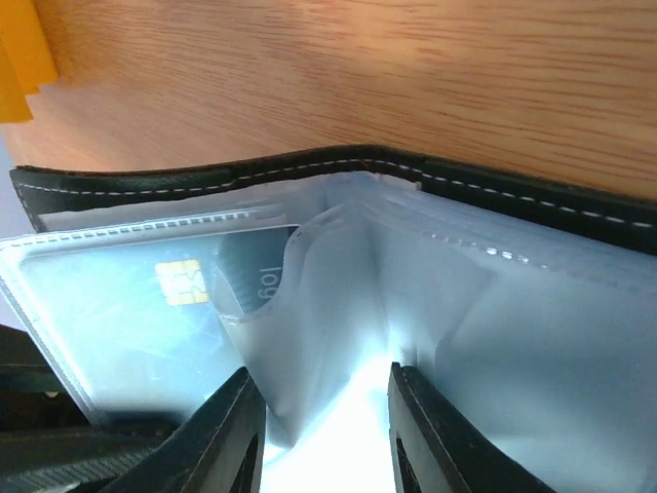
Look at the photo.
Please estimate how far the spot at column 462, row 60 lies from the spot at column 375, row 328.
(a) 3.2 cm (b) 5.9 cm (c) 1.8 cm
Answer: b
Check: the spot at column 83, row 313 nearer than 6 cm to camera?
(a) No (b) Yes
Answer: a
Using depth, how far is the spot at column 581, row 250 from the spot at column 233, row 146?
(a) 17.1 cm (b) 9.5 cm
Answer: b
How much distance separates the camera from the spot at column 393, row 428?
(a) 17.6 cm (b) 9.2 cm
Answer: b
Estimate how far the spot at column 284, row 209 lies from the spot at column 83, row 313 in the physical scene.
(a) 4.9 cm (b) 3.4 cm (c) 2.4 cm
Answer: a
